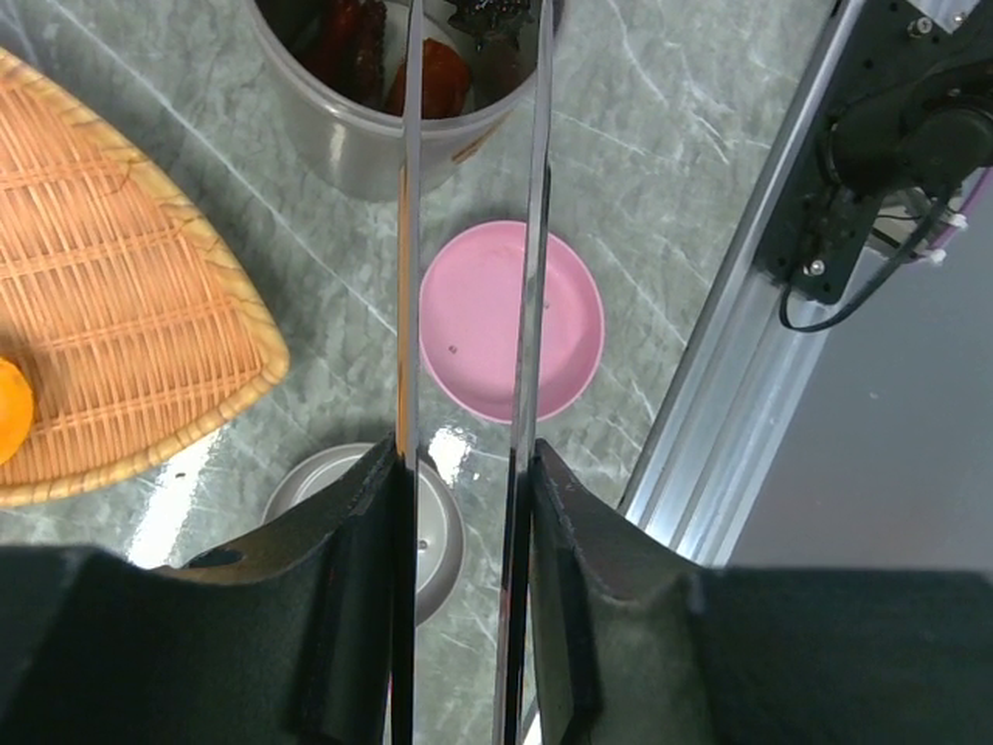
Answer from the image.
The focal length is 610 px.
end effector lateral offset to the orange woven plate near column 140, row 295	left: 6.9 in
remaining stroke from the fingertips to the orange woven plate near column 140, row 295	5.6 in
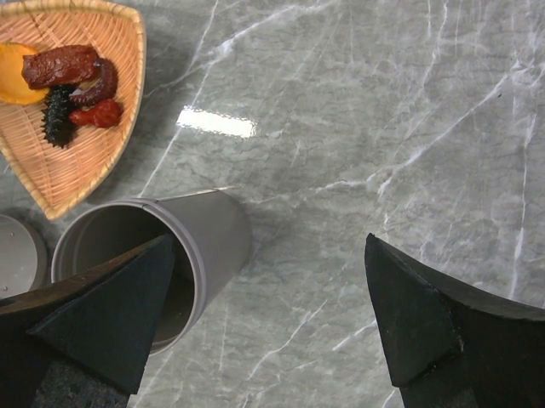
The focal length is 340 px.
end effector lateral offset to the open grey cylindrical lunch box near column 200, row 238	left: 1.9 in
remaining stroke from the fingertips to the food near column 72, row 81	9.2 in
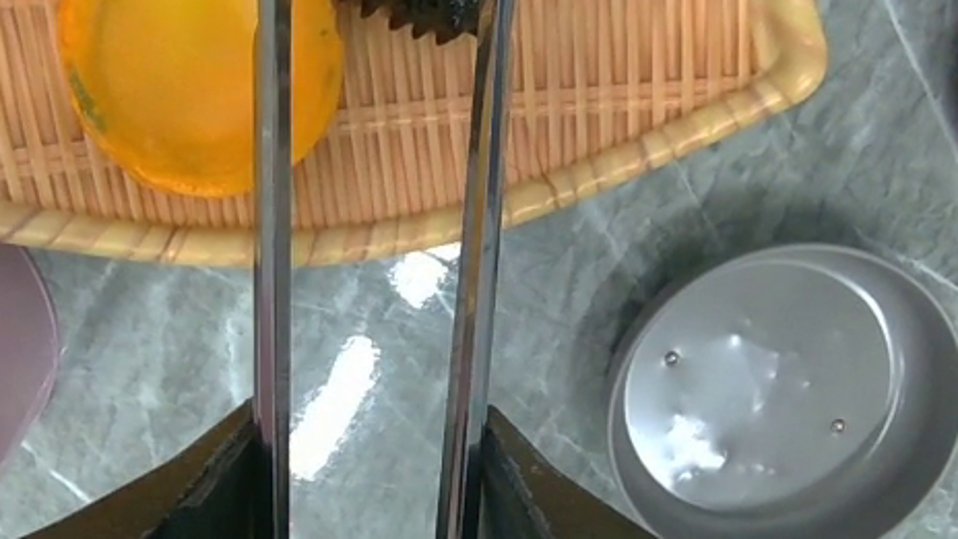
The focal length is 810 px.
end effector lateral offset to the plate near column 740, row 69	right: 3.5 in
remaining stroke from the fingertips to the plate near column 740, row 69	3.8 in
